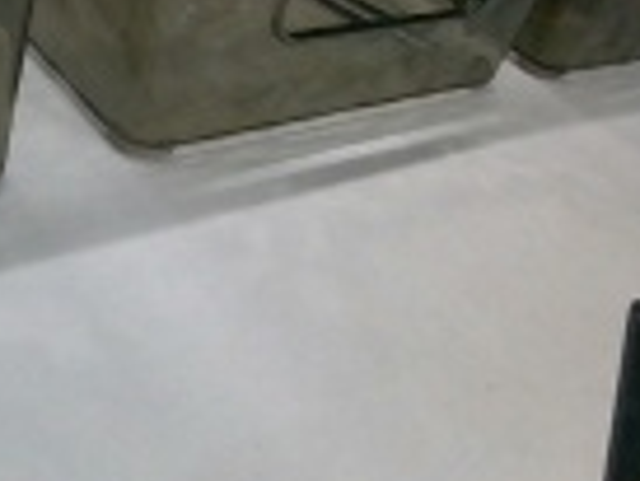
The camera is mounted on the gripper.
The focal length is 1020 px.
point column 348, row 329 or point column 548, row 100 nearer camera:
Point column 348, row 329
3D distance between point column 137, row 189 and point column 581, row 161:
6.0 in
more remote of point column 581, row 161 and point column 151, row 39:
Point column 581, row 161
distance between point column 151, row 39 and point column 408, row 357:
3.7 in
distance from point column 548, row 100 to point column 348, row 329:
6.2 in
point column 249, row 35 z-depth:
10.0 in
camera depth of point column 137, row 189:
9.8 in
